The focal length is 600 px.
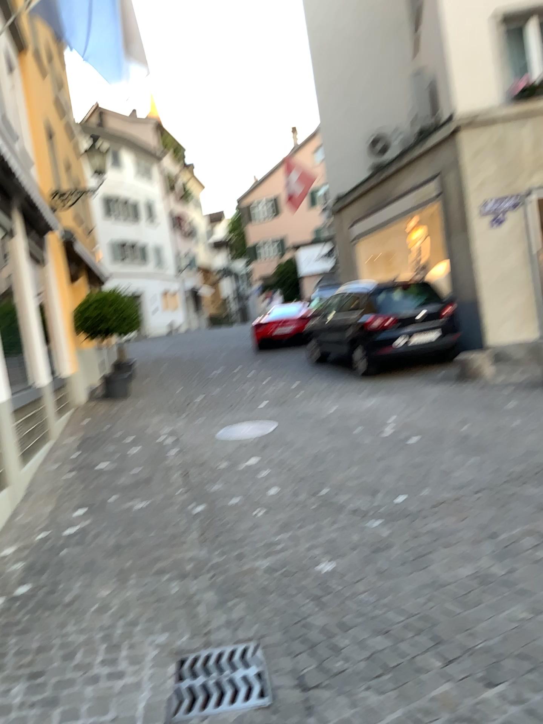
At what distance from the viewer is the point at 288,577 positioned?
3277 millimetres

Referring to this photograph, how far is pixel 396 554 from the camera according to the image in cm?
339

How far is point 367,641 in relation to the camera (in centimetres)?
254

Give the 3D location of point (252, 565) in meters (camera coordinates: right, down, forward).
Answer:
(-0.11, 1.23, 3.49)

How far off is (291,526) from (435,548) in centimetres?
102

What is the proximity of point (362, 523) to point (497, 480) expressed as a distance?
1180 millimetres

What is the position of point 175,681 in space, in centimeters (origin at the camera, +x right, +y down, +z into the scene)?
(-39, 135, 248)

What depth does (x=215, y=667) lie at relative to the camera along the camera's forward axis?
2.56m

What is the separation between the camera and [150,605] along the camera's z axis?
316 centimetres

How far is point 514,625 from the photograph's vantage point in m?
2.55

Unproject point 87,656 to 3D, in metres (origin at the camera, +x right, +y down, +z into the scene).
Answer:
(-0.82, 1.36, 2.71)

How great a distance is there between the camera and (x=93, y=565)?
3734mm

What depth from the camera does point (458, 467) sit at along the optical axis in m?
4.85

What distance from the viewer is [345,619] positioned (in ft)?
9.01
